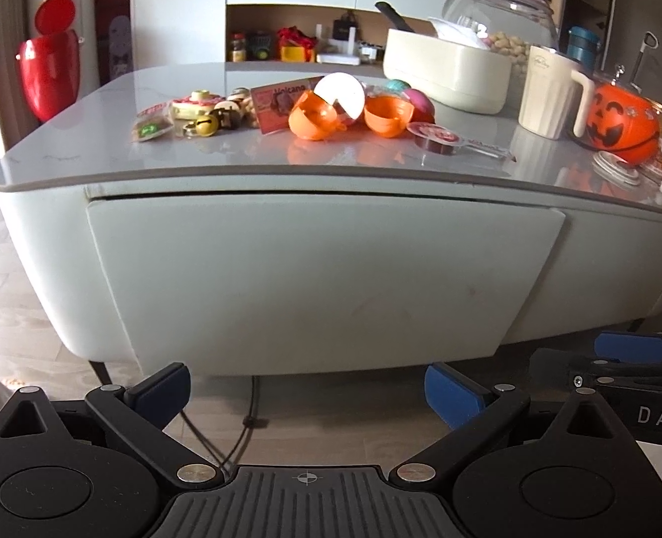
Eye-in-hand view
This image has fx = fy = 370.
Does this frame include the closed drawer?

Yes

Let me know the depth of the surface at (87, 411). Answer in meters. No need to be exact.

0.08

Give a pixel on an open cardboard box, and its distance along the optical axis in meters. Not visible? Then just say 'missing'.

missing

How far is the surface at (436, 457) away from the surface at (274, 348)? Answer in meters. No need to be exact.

0.32

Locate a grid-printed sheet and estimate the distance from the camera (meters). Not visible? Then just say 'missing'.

missing

